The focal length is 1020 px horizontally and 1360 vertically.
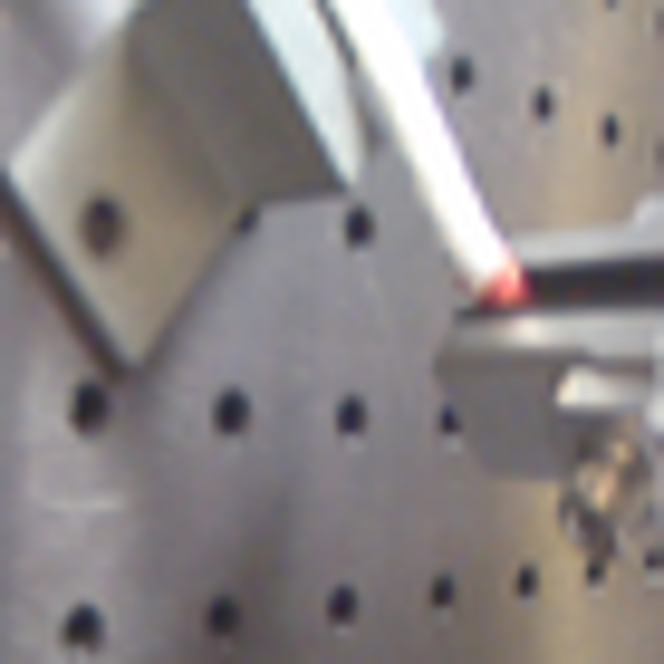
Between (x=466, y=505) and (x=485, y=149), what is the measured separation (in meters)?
0.052

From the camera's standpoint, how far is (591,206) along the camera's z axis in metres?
0.219

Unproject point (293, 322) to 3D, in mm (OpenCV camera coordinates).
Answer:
(-6, -1, 166)

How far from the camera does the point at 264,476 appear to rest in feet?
0.536

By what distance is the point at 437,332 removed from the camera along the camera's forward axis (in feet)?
0.618

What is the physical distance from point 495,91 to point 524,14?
1.7cm

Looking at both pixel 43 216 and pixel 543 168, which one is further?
pixel 543 168

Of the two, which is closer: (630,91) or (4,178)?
(4,178)

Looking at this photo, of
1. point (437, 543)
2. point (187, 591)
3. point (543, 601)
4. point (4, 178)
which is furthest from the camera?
point (543, 601)

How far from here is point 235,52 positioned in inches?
5.26

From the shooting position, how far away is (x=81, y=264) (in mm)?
138

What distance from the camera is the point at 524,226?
0.204 metres

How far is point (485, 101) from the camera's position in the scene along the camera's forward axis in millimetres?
196

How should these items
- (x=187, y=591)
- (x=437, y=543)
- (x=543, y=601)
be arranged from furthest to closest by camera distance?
1. (x=543, y=601)
2. (x=437, y=543)
3. (x=187, y=591)

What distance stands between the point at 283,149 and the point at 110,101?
2.5cm

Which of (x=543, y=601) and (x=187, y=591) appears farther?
(x=543, y=601)

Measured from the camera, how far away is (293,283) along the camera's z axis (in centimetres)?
16.6

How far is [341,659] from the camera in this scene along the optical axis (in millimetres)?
175

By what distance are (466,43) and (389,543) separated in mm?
73

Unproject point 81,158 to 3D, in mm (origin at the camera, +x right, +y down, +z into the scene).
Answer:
(-35, -18, 137)

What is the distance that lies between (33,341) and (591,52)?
0.138m

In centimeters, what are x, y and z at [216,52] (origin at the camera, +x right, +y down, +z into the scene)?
(-1.6, -2.9, 13.6)
